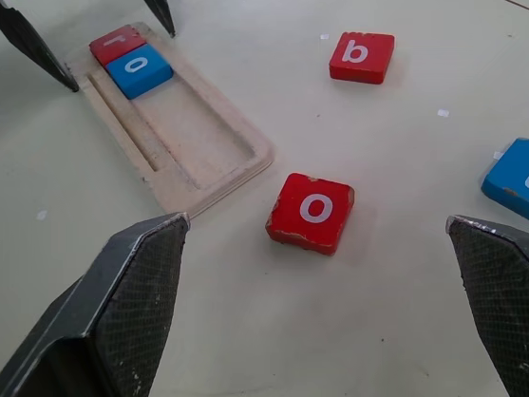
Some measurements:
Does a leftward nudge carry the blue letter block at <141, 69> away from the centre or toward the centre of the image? away from the centre
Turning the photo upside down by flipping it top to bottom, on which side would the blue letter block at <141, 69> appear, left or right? left
